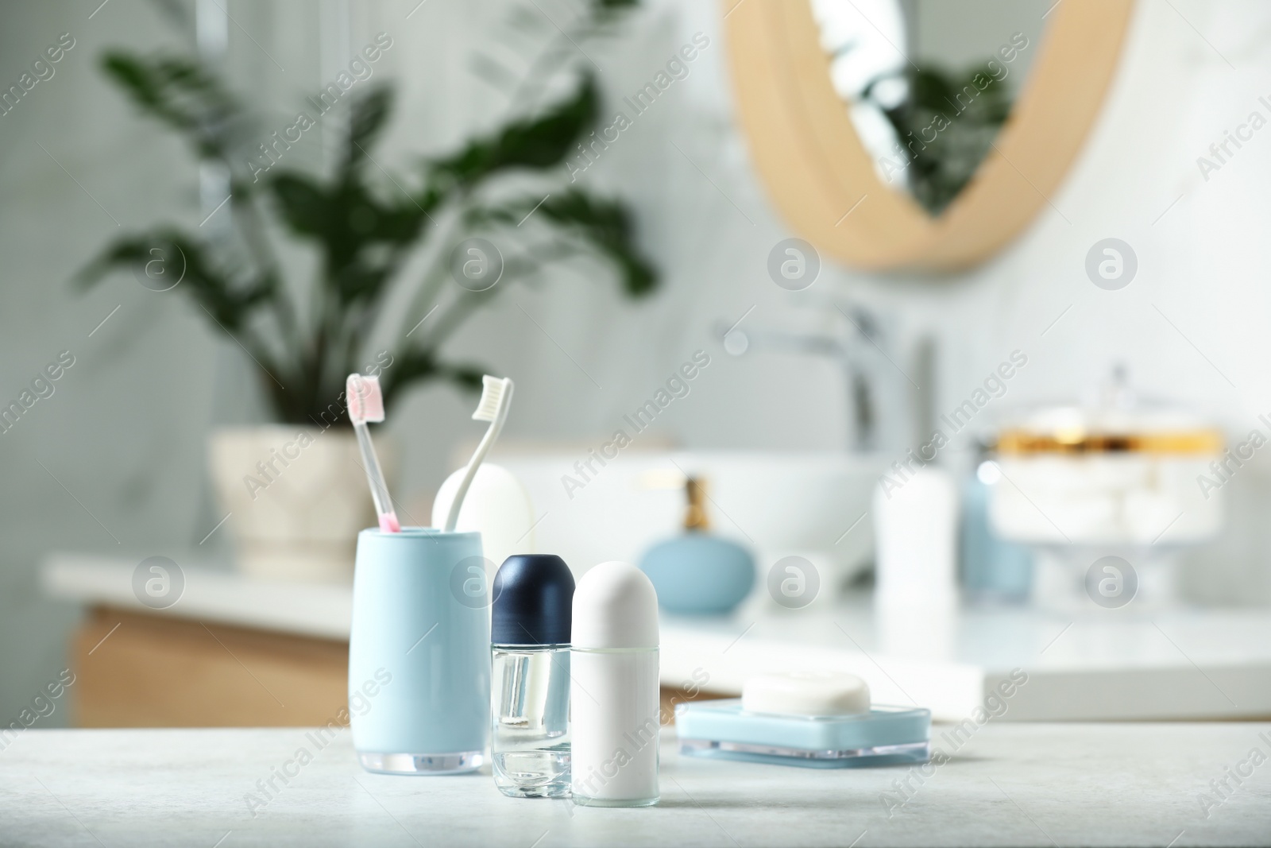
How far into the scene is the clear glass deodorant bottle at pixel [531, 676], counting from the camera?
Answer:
97 centimeters
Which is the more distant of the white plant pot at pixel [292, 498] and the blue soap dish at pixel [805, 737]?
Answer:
the white plant pot
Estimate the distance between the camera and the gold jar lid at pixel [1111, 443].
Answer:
151 centimeters
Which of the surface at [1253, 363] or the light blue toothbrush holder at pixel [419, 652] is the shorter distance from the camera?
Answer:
the light blue toothbrush holder at pixel [419, 652]
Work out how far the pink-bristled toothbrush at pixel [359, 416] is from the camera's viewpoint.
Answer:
101 centimeters
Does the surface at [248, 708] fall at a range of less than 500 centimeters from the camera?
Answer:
yes
